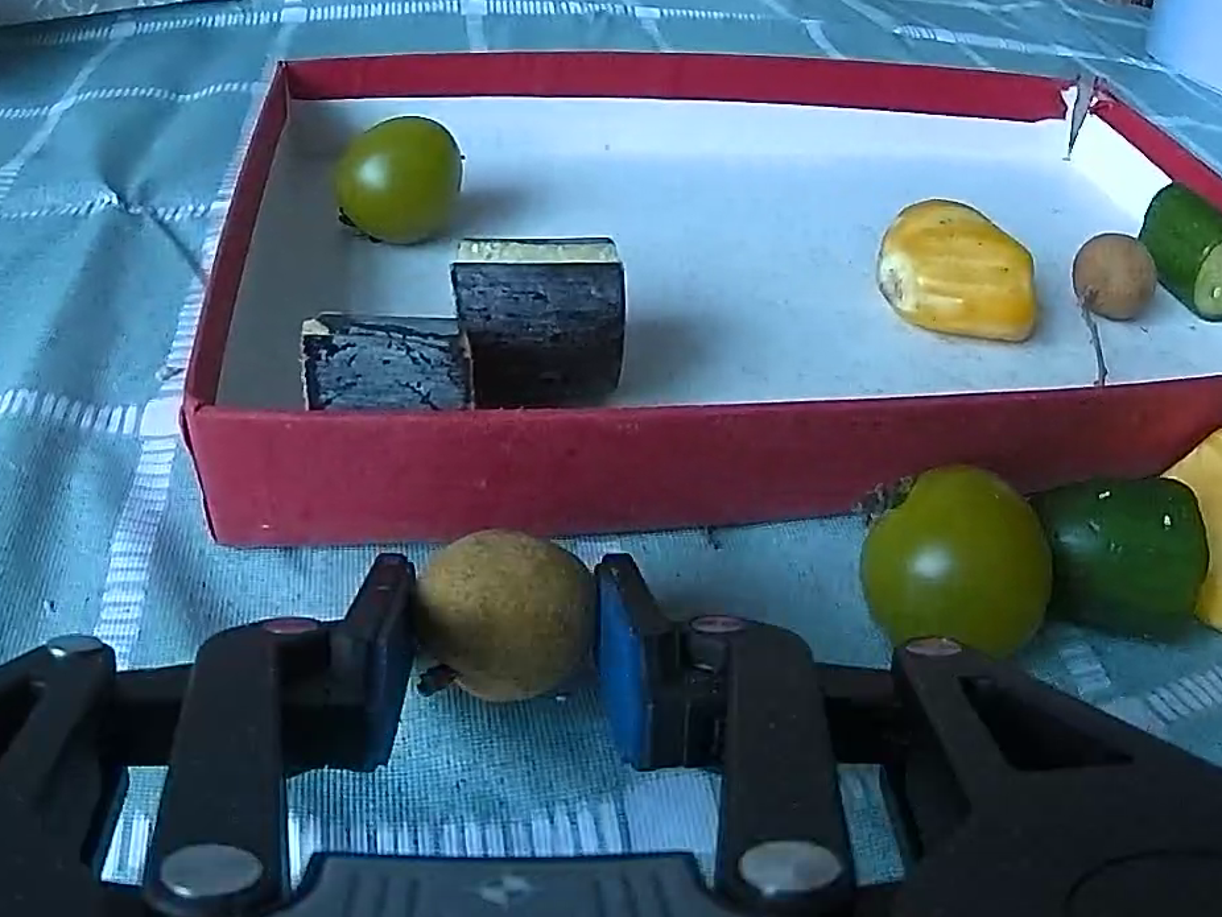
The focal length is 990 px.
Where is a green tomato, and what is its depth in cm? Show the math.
Location: (399, 178)
Endpoints: (333, 180), (461, 180)
Apparent size = 461 − 333 = 128 px
Actual size ≈ 3.5 cm
Depth = focal length × actual size ÷ apparent size = 990 × 3.5 ÷ 128 = 27.1 cm
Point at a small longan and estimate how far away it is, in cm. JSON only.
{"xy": [1111, 273], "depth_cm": 25.1}
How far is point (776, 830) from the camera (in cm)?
6.5
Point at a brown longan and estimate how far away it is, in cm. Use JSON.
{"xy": [504, 610], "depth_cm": 13.5}
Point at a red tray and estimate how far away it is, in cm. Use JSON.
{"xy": [515, 488], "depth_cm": 17.5}
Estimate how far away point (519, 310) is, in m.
0.20
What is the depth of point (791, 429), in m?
0.17
